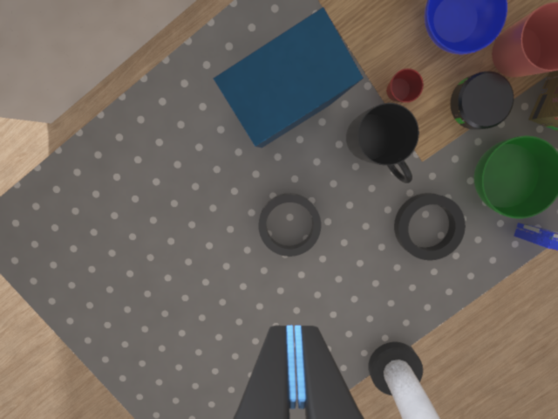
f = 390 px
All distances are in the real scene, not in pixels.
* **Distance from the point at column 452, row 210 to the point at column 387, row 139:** 15.5 cm
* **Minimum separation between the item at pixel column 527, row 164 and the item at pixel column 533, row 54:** 8.8 cm
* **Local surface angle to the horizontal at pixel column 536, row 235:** 90°
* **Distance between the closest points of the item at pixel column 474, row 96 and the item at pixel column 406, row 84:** 6.2 cm
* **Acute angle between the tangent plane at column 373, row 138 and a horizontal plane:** 0°
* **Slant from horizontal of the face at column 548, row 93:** 90°
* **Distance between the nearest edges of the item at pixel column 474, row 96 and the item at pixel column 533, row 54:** 1.3 cm
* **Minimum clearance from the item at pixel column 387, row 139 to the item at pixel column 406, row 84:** 1.9 cm
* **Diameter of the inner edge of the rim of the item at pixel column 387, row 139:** 8.0 cm
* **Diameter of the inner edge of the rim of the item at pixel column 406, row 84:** 4.5 cm
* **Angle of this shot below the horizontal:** 81°
